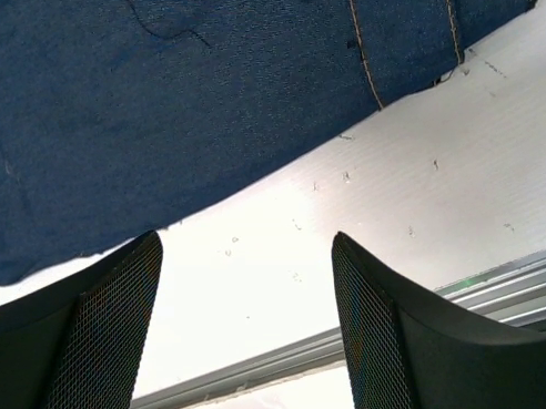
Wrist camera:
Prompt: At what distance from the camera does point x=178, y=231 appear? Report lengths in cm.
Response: About 32.7 cm.

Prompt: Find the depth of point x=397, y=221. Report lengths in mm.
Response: About 274 mm.

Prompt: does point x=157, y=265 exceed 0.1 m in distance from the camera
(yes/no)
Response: Yes.

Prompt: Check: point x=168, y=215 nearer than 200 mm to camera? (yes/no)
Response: No.

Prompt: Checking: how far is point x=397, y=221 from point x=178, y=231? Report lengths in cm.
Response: About 15.9 cm.

